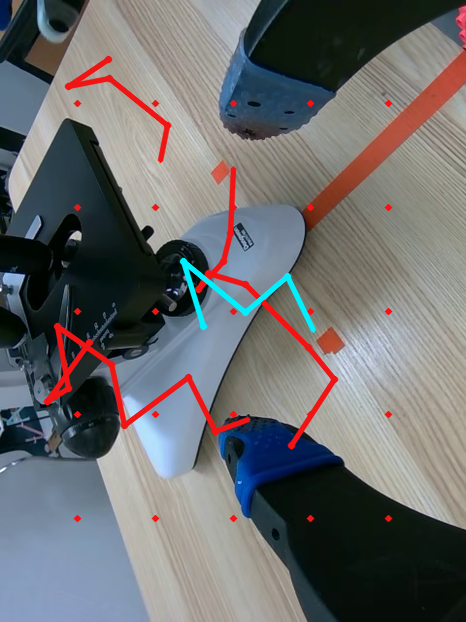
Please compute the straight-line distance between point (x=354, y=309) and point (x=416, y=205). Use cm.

9.1

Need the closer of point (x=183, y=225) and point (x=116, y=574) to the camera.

point (x=183, y=225)

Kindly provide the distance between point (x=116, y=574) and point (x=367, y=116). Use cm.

143.1

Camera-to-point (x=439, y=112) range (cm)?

27.6

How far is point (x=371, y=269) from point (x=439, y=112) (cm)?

12.3

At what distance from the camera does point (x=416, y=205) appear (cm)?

28.4

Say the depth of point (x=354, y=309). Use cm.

31.2

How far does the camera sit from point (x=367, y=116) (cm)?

30.9

